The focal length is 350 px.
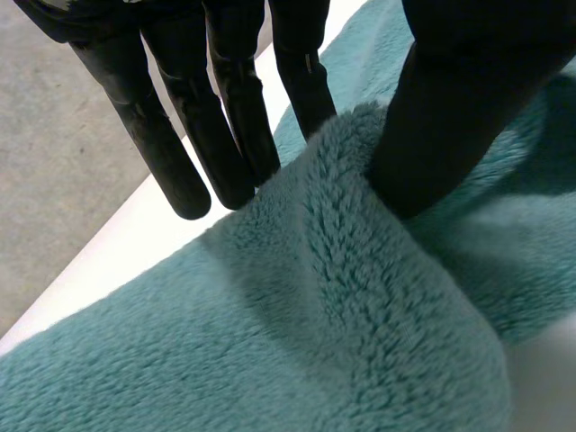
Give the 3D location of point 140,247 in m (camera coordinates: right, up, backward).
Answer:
(-0.195, -0.038, -0.463)

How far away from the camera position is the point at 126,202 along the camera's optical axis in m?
0.590

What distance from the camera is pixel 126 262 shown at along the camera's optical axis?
462 mm

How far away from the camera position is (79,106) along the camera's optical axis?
54.0 centimetres

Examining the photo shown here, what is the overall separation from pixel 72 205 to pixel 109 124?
14.3 centimetres

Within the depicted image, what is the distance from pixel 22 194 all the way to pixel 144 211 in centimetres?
18.5

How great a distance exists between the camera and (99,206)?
58.2cm

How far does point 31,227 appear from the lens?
540 millimetres

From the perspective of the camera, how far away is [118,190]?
59.2cm

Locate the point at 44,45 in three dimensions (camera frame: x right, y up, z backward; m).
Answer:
(-0.351, 0.250, -0.503)

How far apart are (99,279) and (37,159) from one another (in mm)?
216

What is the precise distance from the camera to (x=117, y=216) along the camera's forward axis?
0.578 metres

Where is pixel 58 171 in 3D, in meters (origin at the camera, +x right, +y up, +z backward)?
(-0.356, 0.074, -0.543)

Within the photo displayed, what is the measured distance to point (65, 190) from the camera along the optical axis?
1.814ft

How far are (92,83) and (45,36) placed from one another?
7.9cm

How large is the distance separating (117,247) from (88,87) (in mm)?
254

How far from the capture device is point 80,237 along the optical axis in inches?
22.73

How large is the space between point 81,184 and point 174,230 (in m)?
0.236
